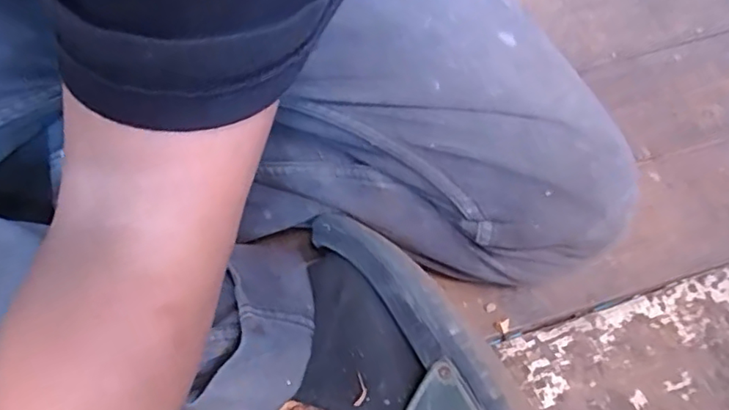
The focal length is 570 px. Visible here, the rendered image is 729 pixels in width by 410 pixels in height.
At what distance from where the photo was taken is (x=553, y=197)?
13.93 inches

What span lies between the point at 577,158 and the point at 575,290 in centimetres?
14.8

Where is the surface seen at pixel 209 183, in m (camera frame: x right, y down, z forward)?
(-0.052, -0.007, 0.188)

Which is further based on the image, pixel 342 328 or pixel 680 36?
pixel 680 36

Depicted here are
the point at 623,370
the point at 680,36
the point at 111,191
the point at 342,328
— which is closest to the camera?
the point at 111,191

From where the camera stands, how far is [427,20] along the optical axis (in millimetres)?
367

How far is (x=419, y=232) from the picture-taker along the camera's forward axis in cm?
39.3

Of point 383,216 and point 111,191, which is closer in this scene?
point 111,191

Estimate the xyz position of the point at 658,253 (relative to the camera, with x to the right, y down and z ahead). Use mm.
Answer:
(243, 41, 487)

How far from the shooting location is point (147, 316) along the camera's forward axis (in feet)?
0.599

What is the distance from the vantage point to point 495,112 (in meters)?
0.353

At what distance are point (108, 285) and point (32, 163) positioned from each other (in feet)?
0.969

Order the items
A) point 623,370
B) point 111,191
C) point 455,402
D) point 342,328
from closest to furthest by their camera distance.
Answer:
point 111,191, point 455,402, point 342,328, point 623,370

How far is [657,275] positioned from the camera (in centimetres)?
48.0

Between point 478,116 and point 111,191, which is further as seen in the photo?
point 478,116

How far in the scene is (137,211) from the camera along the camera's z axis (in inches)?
7.20

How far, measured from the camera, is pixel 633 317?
460 millimetres

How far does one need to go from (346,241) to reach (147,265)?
0.685 ft

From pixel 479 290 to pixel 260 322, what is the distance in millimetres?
195

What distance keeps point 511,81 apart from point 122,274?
10.45 inches

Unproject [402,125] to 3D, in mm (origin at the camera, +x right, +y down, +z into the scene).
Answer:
(22, -48, 355)

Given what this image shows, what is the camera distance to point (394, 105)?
0.355m

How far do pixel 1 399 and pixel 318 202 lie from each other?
0.794 feet
